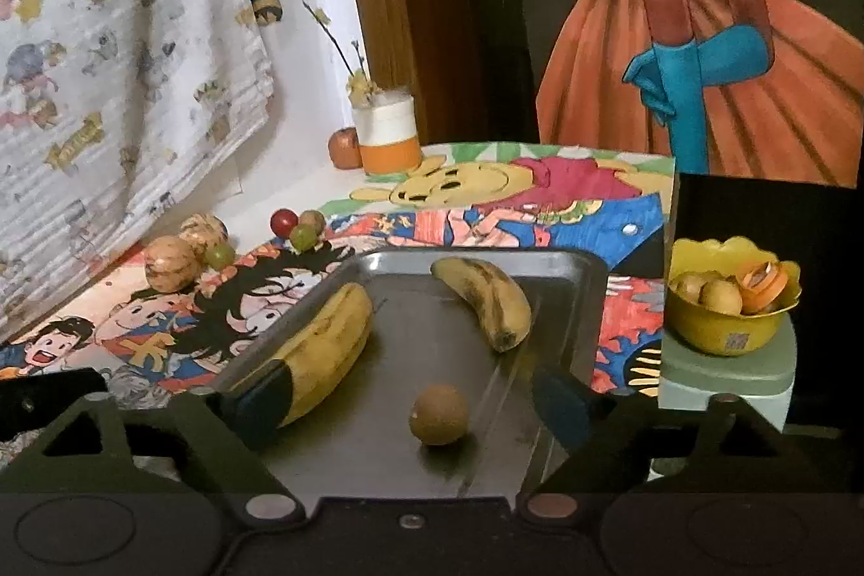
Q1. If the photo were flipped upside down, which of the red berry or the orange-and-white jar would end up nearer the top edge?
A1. The red berry.

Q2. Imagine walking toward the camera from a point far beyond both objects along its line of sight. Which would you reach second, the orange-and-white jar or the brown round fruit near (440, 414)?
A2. The brown round fruit.

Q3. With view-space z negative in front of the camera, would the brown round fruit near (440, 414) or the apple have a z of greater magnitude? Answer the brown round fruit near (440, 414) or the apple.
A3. The apple.

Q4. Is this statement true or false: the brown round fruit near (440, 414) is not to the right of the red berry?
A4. False.

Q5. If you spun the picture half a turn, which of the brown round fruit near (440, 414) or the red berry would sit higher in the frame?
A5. The brown round fruit.

